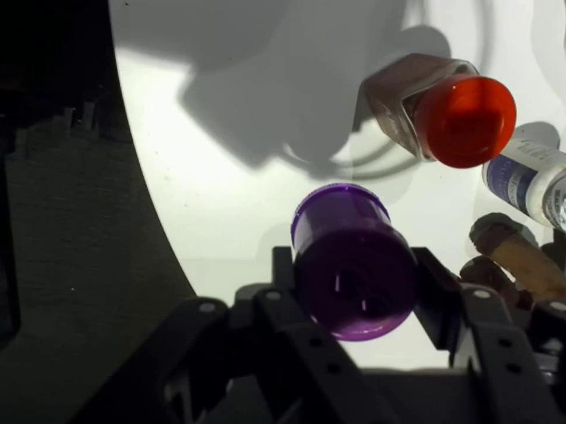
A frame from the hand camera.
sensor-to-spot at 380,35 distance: 29cm
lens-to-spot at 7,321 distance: 32cm
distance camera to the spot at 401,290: 15cm
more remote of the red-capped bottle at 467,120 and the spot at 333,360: the red-capped bottle at 467,120
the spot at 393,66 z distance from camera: 28cm
